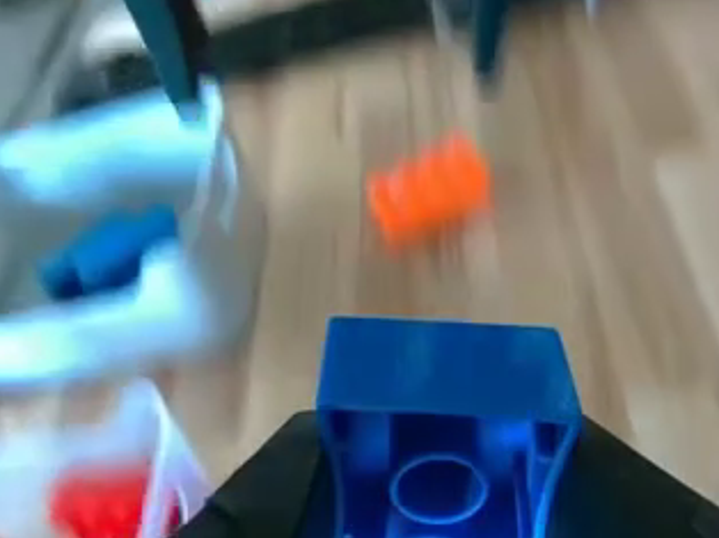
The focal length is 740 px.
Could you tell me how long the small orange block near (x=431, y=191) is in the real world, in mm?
Best guess, 67 mm.
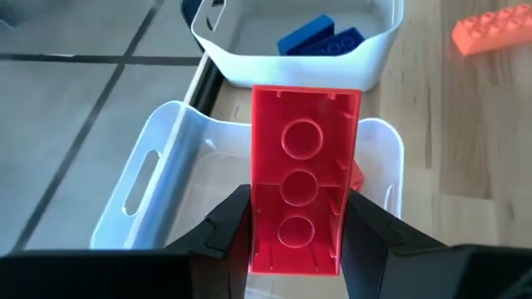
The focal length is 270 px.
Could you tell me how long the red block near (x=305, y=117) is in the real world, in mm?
Best guess, 62 mm.
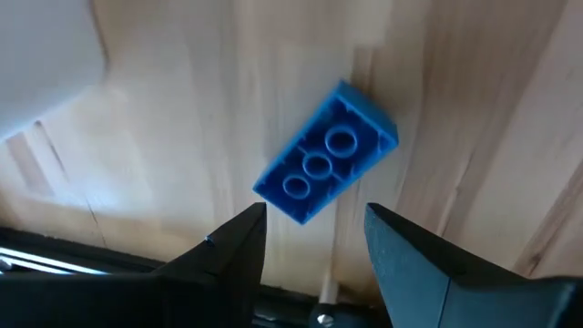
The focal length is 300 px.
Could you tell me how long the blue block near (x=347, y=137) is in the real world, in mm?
Best guess, 66 mm.
